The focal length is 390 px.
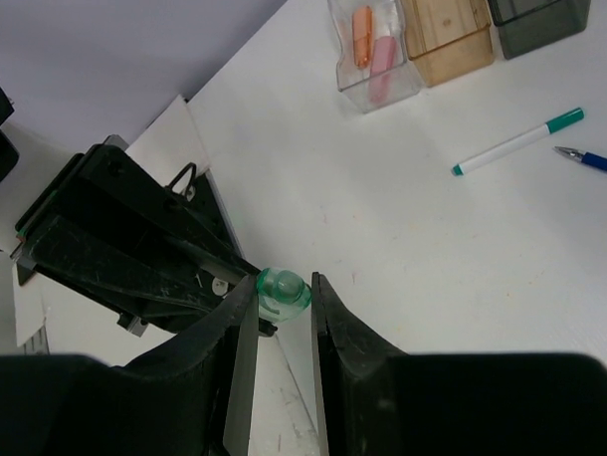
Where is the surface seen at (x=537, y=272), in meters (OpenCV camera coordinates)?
(0.215, 0.041, 0.359)

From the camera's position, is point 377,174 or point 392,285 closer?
point 392,285

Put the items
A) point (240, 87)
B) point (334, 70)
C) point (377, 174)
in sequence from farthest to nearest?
1. point (240, 87)
2. point (334, 70)
3. point (377, 174)

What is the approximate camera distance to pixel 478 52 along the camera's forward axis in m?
0.401

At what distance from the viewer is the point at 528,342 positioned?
350 mm

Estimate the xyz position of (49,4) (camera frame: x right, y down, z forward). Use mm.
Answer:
(-336, -295, 514)

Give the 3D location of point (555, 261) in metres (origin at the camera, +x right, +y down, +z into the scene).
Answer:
(0.228, 0.030, 0.353)

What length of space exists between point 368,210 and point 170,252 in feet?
0.964

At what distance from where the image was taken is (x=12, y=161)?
174 millimetres

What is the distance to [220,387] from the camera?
0.077 meters

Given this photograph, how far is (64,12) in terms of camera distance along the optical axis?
0.528 m

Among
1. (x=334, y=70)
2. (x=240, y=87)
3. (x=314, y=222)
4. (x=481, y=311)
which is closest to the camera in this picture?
(x=481, y=311)

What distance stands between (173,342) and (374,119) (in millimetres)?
442

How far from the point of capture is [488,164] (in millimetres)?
402

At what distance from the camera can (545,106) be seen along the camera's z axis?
0.386 metres

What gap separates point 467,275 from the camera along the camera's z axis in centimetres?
38.9

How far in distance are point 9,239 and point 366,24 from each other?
0.467 meters

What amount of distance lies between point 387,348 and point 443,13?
497 mm

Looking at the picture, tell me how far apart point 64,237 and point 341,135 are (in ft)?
1.255

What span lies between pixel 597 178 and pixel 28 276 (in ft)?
3.276

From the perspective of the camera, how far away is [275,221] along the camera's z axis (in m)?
0.527

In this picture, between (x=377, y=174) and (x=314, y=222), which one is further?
(x=314, y=222)

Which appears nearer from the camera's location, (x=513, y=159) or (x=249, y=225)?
(x=513, y=159)
